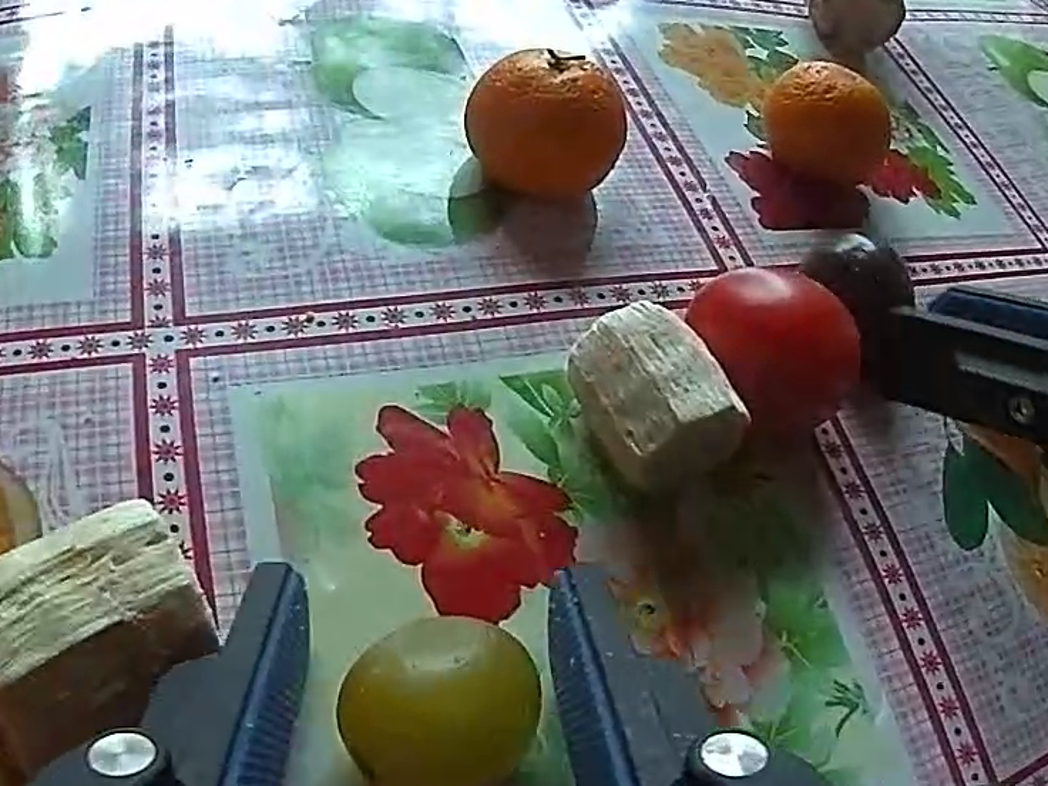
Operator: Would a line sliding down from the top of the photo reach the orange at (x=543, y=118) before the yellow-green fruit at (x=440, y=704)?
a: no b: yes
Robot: b
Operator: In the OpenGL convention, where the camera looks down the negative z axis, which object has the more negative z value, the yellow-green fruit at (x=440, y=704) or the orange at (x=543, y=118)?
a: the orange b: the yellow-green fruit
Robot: a
